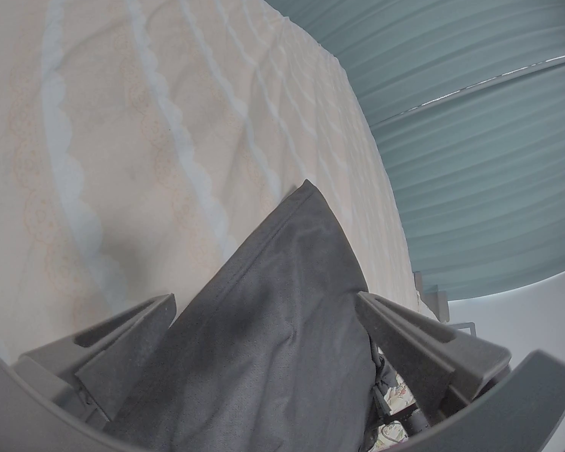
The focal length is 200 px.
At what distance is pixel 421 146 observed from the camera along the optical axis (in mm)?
1143

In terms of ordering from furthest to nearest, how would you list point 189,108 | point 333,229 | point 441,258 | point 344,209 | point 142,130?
point 441,258 → point 344,209 → point 333,229 → point 189,108 → point 142,130

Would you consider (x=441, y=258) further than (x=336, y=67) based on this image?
Yes

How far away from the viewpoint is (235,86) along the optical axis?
0.576 feet

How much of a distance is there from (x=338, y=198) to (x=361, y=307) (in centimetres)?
24.6

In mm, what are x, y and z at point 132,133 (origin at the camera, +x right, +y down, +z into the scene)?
(-93, -56, 93)

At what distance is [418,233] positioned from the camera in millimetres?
1426

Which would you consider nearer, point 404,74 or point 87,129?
point 87,129

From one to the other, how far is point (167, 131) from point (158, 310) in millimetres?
113

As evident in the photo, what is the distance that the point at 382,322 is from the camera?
2.86 inches

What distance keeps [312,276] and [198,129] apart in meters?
0.169

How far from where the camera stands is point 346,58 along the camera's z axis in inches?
43.18

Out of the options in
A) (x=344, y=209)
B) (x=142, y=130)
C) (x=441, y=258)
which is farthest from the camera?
(x=441, y=258)

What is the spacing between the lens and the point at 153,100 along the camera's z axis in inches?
4.13

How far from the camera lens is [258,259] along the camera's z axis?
152mm

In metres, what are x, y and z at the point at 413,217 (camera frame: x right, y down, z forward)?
(1.024, -0.041, 1.398)

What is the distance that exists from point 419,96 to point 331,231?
4.745 feet

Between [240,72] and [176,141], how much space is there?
145 mm

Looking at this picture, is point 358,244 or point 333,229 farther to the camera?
point 358,244

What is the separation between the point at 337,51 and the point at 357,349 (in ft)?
5.612

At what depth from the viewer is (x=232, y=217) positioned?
14.6cm

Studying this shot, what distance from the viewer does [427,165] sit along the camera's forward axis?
118.0 centimetres

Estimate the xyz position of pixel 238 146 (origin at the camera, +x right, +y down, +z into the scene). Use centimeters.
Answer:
(-3.9, -6.9, 16.2)
